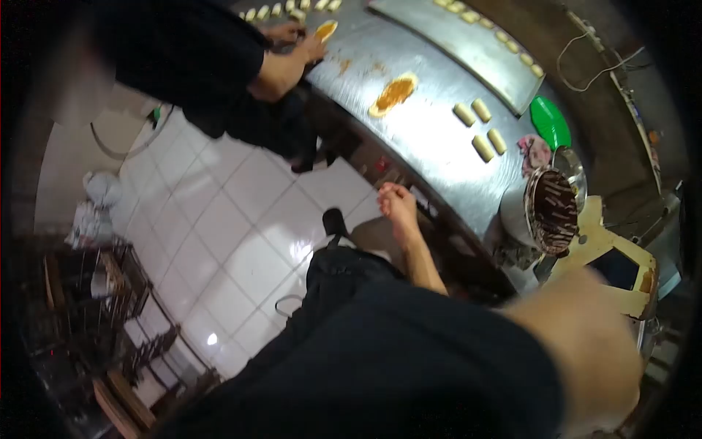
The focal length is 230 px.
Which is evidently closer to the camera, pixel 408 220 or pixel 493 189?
pixel 408 220

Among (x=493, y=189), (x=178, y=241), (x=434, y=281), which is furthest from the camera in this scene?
(x=178, y=241)

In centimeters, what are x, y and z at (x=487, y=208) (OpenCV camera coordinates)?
(39.5, -7.2, 57.1)

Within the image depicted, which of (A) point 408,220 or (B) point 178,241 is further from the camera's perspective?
(B) point 178,241

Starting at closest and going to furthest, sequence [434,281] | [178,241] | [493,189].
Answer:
1. [434,281]
2. [493,189]
3. [178,241]

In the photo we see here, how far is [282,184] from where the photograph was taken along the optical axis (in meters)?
1.40

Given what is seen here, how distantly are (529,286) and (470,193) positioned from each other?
404 millimetres

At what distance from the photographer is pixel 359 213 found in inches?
53.07

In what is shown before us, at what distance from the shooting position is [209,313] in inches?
55.13

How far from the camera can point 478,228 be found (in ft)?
1.88

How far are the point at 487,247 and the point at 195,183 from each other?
70.84 inches

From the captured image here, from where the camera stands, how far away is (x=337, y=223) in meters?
1.39

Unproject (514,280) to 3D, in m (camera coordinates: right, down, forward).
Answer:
(0.536, 0.156, 0.591)

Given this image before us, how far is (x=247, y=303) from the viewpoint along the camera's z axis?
1.36m

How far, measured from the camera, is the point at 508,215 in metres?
0.54

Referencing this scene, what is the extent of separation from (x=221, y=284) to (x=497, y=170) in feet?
5.61

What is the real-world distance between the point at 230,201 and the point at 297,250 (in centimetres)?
60.7

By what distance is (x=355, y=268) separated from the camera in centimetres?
45.8

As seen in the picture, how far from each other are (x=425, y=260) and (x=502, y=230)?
335mm

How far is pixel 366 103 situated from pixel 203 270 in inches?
62.80

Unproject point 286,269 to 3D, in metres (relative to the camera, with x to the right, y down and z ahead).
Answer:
(-0.420, 0.232, 1.384)

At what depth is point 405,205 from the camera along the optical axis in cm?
44.9
